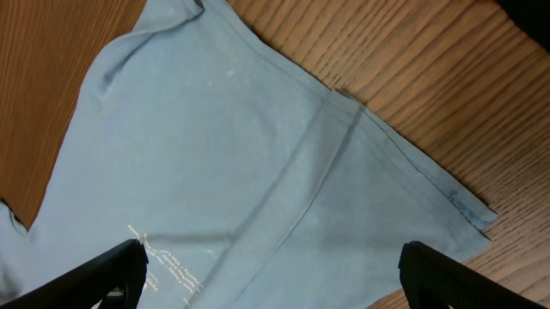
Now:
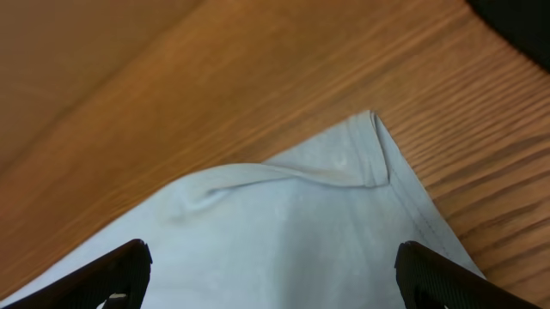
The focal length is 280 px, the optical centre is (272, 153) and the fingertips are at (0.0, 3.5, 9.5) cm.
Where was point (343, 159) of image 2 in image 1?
[171, 8]
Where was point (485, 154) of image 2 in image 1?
out of view
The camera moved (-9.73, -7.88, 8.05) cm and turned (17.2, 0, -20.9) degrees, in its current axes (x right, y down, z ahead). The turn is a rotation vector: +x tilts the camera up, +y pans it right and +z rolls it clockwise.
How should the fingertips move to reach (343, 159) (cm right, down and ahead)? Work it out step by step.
Same point in image 1: (171, 8)
Lens distortion: small
With the camera's turn undone = (171, 8) rotated by (-17.2, 0, 20.9) degrees = (220, 79)
Parallax in x = 220 - 343 = -123 px
Pixels from centre = 220 - 272 = -52 px
Depth = (focal length * move right - pixels from centre * move ahead) / parallax = (280 * (-9.73) - (-52) * 8.05) / (-123) = (-2724.4 - (-418.6)) / (-123) = -2305.8 / (-123) = 18.7 cm
Right of the camera = (x - centre x) * depth / focal length = (343 - 272) * 18.7 / 280 = 4.7 cm
Down from the camera = (y - centre y) * depth / focal length = (159 - 153) * 18.7 / 280 = 0.4 cm
From the fingertips = (right, down, depth) - fingertips = (4.7, 0.4, 18.7) - (0.0, 3.5, 9.5) = (4.7, -3.1, 9.2) cm
Is that point where the fingertips would close? no
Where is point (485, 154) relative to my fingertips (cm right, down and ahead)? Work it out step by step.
Same point in image 1: out of view, so can't triangulate
Depth by eye ~ 16.0 cm
Right of the camera ~ 12.4 cm
Down from the camera ~ 0.1 cm
From the fingertips = (right, down, depth) - fingertips = (12.4, 0.1, 16.0) - (0.0, 3.5, 9.5) = (12.4, -3.4, 6.5) cm
Is that point where the fingertips would close? no
